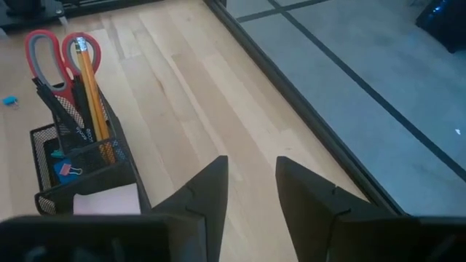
Operator: Should the hand be moved left or right to match up with the pink clip at <65, 169>? Reply in plain English.
Robot: Left for the pink clip at <65, 169>.
Operator: Along the approach direction, how far is the pink clip at <65, 169> past the fingertips (millimetres)? Reply in plain English.
Robot: 166mm along the approach axis.
